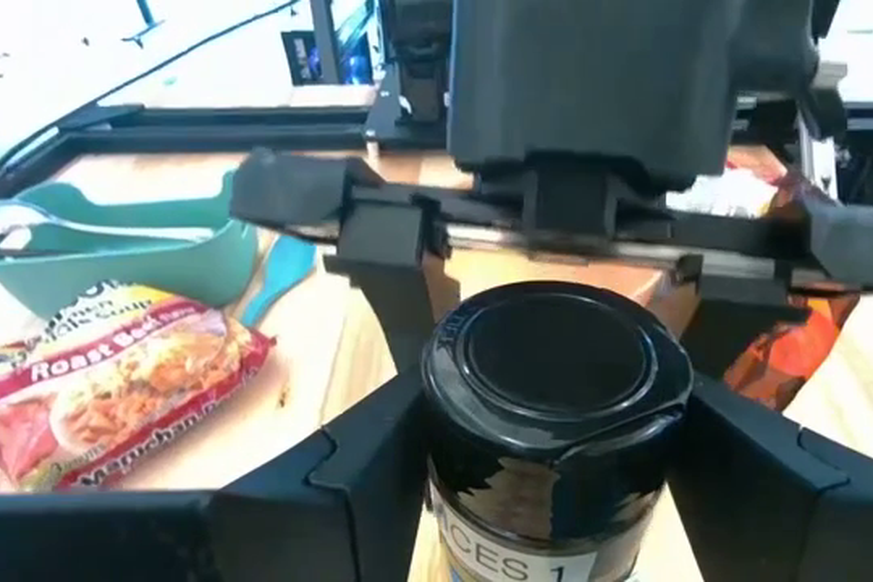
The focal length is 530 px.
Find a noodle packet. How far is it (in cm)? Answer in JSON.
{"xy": [97, 388], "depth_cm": 24.9}
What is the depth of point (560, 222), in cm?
12.6
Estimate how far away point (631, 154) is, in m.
0.08
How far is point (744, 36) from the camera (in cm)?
8.0
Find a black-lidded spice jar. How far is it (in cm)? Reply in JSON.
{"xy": [556, 371], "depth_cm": 8.4}
